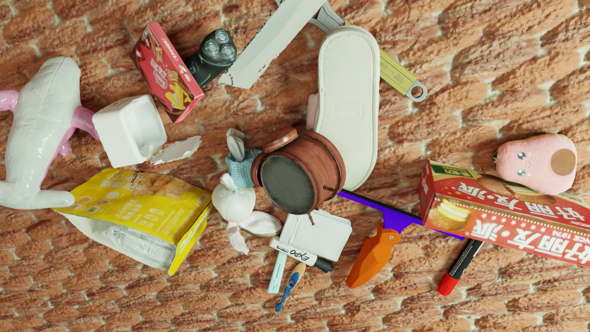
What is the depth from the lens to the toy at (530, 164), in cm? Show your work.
Edges: (493, 162), (577, 162)
Physical size across the line of sight ≈ 12.1 cm
Apparent size = 577 - 493 = 84 px
Focal length ≈ 420 px
Distance from the camera = focal length · physical size / apparent size = 420 · 12.1 / 84 = 60.5 cm
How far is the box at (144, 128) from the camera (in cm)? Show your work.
Edges: (98, 136), (200, 136)
Physical size across the line of sight ≈ 16.7 cm
Apparent size = 200 - 98 = 102 px
Distance from the camera = focal length · physical size / apparent size = 420 · 16.7 / 102 = 68.8 cm
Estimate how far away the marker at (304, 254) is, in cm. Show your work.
Edges: (270, 240), (331, 270)
Physical size across the line of sight ≈ 12.5 cm
Apparent size = √((331 - 270)² + (270 - 240)²) = 68 px
Distance from the camera = focal length · physical size / apparent size = 420 · 12.5 / 68 = 77.2 cm
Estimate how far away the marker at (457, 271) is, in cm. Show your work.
Edges: (477, 240), (440, 294)
Physical size across the line of sight ≈ 11.1 cm
Apparent size = √((477 - 440)² + (294 - 240)²) = 65 px
Distance from the camera = focal length · physical size / apparent size = 420 · 11.1 / 65 = 71.7 cm
